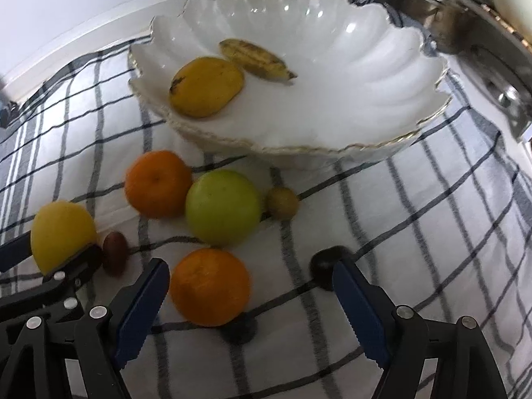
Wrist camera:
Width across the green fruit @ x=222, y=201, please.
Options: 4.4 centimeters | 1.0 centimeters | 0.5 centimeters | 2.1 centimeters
4.4 centimeters
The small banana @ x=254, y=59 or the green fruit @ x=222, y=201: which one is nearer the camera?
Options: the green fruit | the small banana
the green fruit
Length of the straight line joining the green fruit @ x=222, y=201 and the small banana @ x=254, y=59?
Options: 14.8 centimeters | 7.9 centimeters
14.8 centimeters
